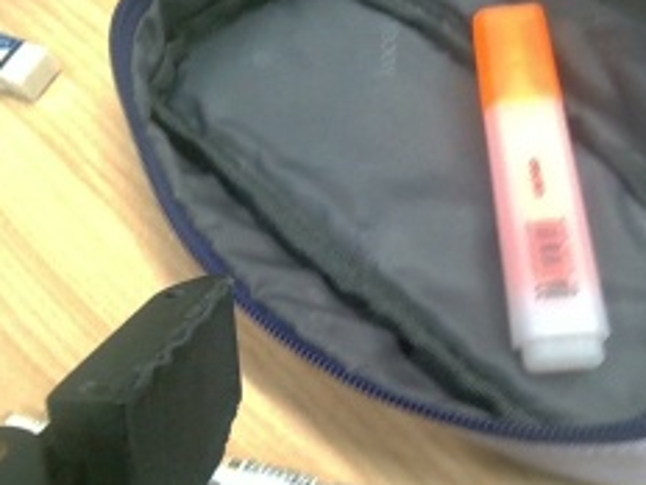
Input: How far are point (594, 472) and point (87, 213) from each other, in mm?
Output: 176 millimetres
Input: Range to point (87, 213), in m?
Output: 0.217 metres
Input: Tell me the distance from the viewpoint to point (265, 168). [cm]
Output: 20.3 centimetres
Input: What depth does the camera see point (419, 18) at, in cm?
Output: 22.8 centimetres
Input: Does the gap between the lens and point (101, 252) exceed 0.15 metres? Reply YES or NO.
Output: YES
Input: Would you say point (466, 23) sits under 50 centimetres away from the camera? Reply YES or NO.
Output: YES
